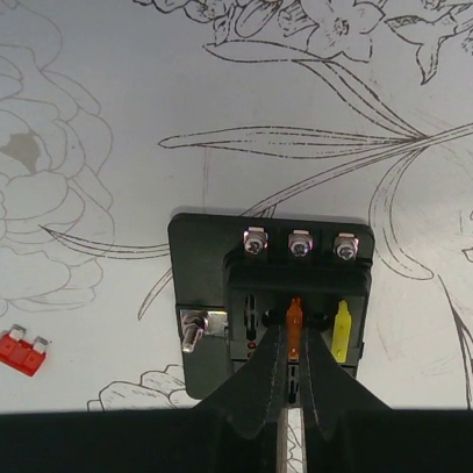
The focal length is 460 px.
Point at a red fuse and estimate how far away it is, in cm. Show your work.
Location: (14, 351)
Edges: (0, 339), (43, 361)
Span in pixels = √((43 - 0)² + (361 - 339)²) = 48 px
Actual span ≈ 1.9 cm
Depth = focal length · actual span / span in pixels = 460 · 1.9 / 48 = 18.2 cm
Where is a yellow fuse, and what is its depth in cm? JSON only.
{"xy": [342, 324], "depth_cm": 15.1}
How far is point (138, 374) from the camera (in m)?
0.20
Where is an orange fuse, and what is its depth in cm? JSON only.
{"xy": [295, 308], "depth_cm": 15.0}
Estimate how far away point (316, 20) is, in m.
0.12
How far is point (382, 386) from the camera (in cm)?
19.7
